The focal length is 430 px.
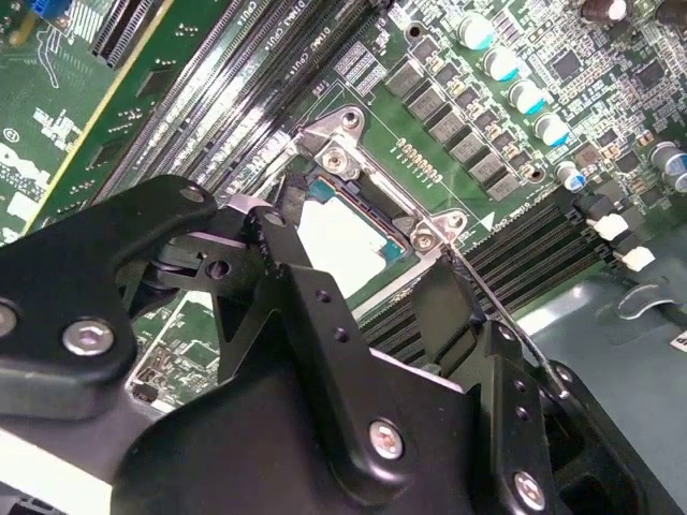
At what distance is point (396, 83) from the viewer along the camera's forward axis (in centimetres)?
12.8

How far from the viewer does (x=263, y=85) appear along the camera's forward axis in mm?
135

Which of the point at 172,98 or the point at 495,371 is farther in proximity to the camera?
the point at 172,98

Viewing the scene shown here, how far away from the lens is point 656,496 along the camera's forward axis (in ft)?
0.274

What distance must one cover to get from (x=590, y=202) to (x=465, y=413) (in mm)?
93

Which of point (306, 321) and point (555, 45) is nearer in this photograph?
point (306, 321)

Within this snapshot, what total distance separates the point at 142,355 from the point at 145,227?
6.20 inches

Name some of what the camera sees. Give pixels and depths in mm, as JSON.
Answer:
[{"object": "bright square", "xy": [341, 239], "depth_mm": 161}]

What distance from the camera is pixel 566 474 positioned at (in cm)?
9.3

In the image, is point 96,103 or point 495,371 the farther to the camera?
point 96,103

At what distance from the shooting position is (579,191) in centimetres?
15.0

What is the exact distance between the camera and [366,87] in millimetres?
135

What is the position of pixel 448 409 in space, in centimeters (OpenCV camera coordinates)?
(2.1, 3.0, 8.3)

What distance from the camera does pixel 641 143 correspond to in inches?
5.58

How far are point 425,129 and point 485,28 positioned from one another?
0.035 m

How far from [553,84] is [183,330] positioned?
18.4cm

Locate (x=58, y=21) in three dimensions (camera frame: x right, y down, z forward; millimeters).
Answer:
(-85, -71, 127)

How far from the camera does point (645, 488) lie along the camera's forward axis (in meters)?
0.084
